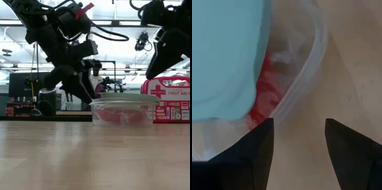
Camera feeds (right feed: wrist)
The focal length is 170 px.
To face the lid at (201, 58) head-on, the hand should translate 7.4 cm to the left and 3.9 cm up.
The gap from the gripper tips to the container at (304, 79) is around 7.9 cm.
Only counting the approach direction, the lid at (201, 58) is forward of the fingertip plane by 3.2 cm.
